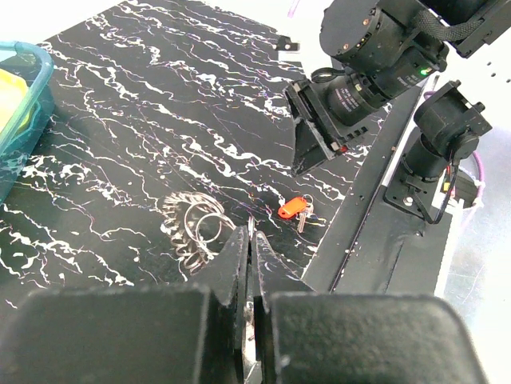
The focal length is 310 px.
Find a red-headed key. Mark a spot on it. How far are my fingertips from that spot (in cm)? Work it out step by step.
Where the fingertips would meet: pixel (252, 235), depth ≈ 14.9 cm
Red-headed key: pixel (295, 206), depth ≈ 46.6 cm
Ahead = object depth - fingertip depth = 46.6 - 14.9 = 31.7 cm
Right of the fingertips ≈ 6.0 cm
Down from the fingertips ≈ -0.3 cm
Straight-line distance = √(ahead² + right² + down²) = √(31.7² + 6.0² + (-0.3)²) = 32.3 cm
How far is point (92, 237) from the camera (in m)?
0.417
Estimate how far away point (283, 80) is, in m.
0.644
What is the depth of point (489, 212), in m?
0.495
